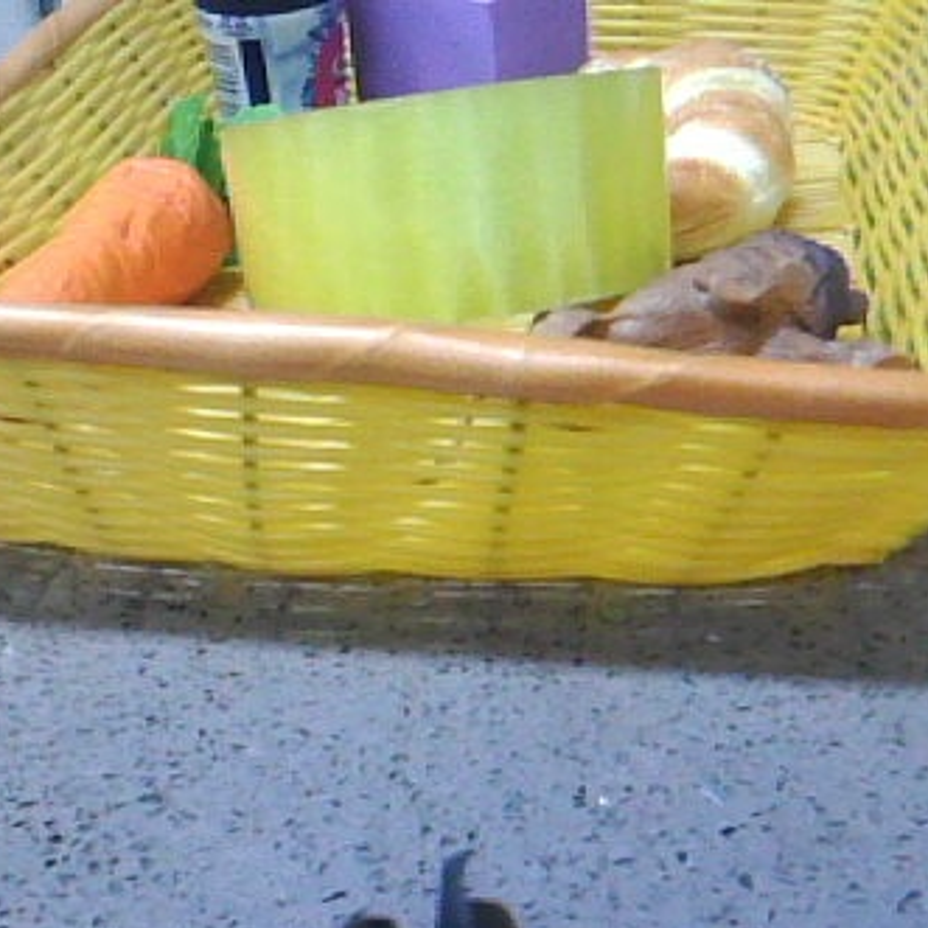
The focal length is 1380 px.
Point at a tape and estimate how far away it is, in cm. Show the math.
Position in the image: (444, 192)
Endpoints: (237, 235), (666, 186)
Apparent span = sqrt((666 - 237)^2 + (235 - 186)^2) = 432 px
Physical span: about 10.4 cm
Depth = focal length * physical span / apparent span = 1380 * 10.4 / 432 = 33.2 cm
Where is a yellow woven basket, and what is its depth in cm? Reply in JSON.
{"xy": [357, 452], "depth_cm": 24.5}
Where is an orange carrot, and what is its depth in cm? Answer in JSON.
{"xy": [121, 234], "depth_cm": 36.0}
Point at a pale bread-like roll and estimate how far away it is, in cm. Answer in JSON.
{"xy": [724, 147], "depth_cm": 39.7}
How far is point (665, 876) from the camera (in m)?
0.212
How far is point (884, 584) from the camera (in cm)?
27.9
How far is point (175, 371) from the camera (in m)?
0.232
